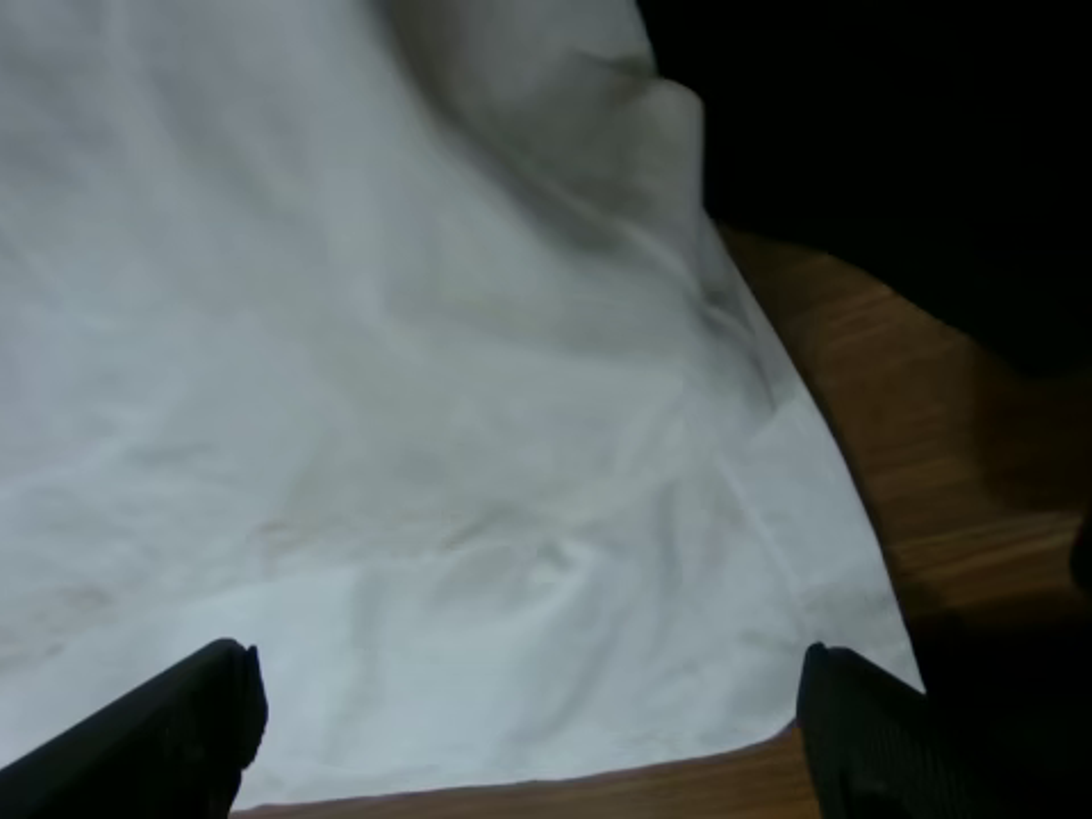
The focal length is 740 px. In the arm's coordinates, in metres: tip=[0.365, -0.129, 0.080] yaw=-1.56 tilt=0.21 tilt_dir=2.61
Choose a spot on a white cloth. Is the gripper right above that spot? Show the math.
White cloth: at (301, 376)
Going straight down, the gripper lands at: (576, 333)
Offset right in the picture ≈ -0.069 m
Offset up in the picture ≈ -0.017 m
Picture right, in the arm's axes = (cos(yaw), sin(yaw)) = (cos(-1.56), sin(-1.56)) = (0.011, -1.000)
Picture up, in the arm's axes = (-sin(yaw), cos(yaw)) = (1.000, 0.011)
Move = offset right · picture right + offset up · picture up = -0.069 · (0.011, -1.000) + (-0.017) · (1.000, 0.011) = (-0.018, 0.069) m
Goal = tip + move = (0.365, -0.129) + (-0.018, 0.069) = (0.347, -0.060) m
Length of the move = √((-0.018)² + 0.069²) = 0.071 m
Lined up (within 0.02 m)? 0.071 ≥ 0.02, so no
